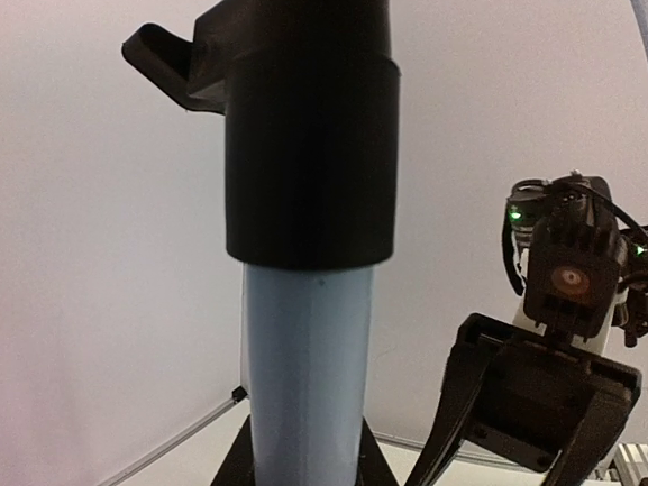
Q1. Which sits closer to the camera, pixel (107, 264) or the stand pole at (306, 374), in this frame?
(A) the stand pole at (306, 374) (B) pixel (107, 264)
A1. (A)

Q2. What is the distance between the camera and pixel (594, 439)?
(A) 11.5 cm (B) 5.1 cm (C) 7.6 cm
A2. (A)

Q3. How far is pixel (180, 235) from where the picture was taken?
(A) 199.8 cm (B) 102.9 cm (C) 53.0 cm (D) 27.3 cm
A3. (C)

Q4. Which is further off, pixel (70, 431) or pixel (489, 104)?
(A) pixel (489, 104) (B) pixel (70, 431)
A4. (A)

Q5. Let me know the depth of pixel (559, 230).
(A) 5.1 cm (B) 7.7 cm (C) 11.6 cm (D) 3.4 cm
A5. (C)

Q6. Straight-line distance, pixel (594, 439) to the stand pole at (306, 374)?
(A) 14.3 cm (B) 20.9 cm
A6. (A)

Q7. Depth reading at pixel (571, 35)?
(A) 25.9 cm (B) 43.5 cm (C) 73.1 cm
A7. (B)

